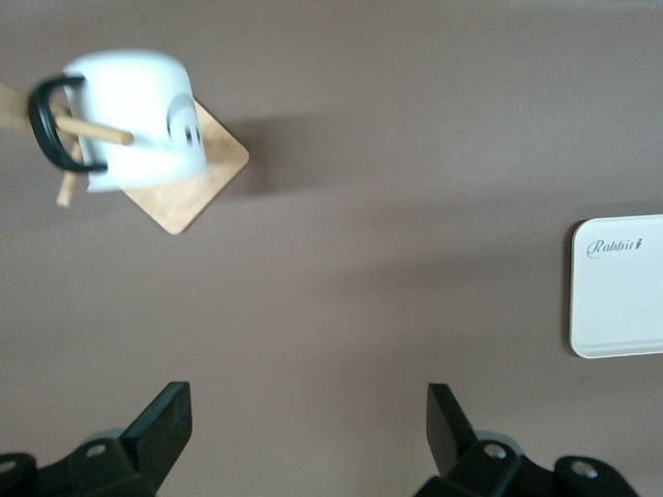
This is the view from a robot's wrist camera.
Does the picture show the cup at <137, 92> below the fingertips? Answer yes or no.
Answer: No.
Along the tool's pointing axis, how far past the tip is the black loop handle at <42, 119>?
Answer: About 4.0in, forward only.
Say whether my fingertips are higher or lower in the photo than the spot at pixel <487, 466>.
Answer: The fingertips are higher in the photo.
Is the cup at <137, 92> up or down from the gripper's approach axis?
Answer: Move up.
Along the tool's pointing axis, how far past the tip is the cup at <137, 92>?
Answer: About 4.9in, forward only.
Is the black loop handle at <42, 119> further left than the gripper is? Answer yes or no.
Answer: Yes.
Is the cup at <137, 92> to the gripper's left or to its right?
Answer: I'm going with left.
